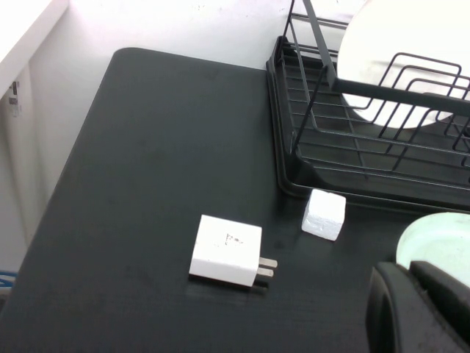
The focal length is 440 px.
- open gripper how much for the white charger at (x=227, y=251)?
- Approx. 5.0cm.
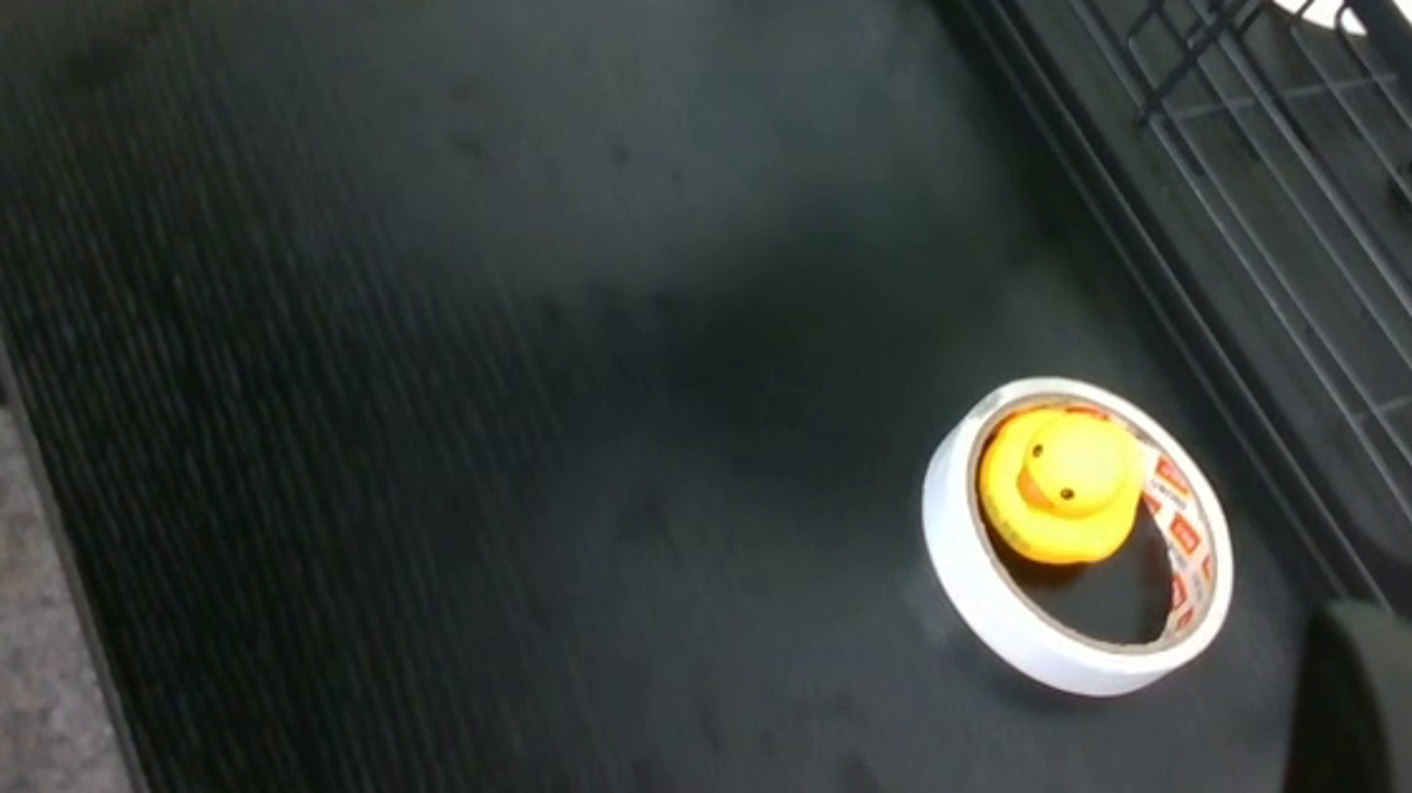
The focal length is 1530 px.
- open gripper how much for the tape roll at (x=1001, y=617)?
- Approx. 9.2cm.
